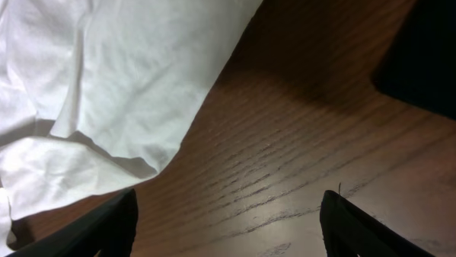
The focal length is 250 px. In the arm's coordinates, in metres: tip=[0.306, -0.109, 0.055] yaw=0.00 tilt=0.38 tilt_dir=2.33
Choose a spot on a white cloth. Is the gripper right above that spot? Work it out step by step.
White cloth: pixel (110, 50)
Going straight down, the gripper lands at: (256, 157)
Offset right in the picture ≈ -0.106 m
Offset up in the picture ≈ 0.068 m
Picture right, in the arm's axes = (cos(yaw), sin(yaw)) = (cos(0.00), sin(0.00)) = (1.000, 0.000)
Picture up, in the arm's axes = (-sin(yaw), cos(yaw)) = (0.000, 1.000)
Move = offset right × picture right + offset up × picture up = -0.106 × (1.000, 0.000) + 0.068 × (0.000, 1.000) = (-0.106, 0.068) m
Goal = tip + move = (0.306, -0.109) + (-0.106, 0.068) = (0.200, -0.041) m
Length of the move = √((-0.106)² + 0.068²) = 0.126 m
Lined up (within 0.02 m)? 0.126 ≥ 0.02, so no
